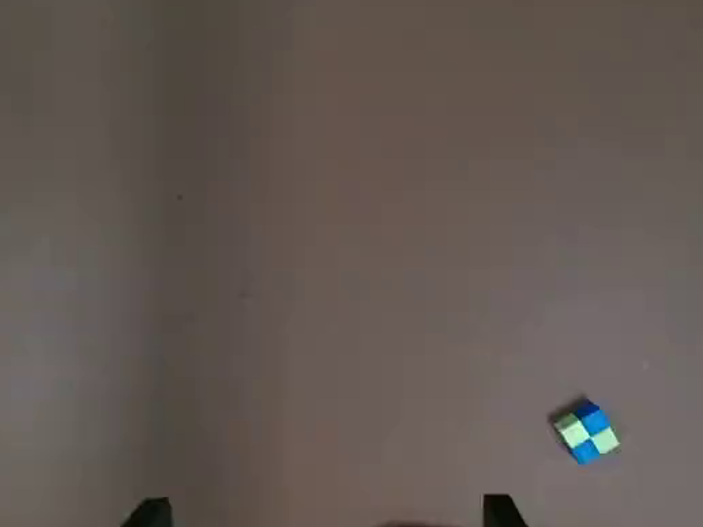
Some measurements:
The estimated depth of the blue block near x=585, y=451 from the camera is 0.475 m.
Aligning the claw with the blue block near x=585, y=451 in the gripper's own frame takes 0.210 m right and 0.106 m down.
